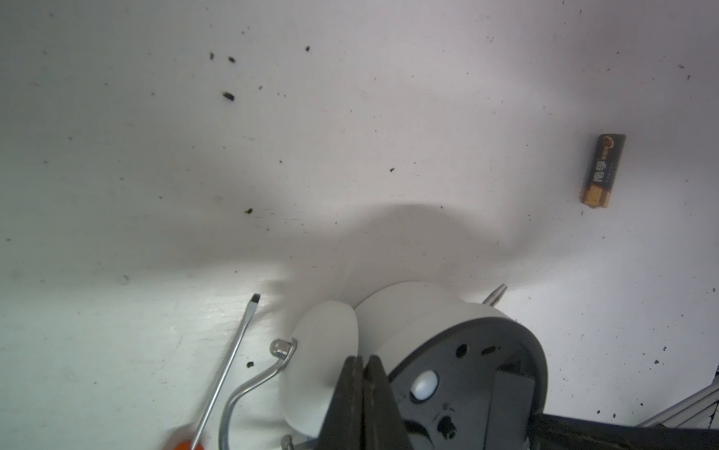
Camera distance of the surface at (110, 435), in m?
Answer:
0.122 meters
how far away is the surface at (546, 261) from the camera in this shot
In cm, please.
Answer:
20.3 centimeters
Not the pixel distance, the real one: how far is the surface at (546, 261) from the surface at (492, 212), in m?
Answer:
0.074 meters
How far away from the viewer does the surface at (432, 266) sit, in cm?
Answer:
16.3 centimeters
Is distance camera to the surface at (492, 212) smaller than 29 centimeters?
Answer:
Yes
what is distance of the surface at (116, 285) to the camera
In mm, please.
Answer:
109 millimeters
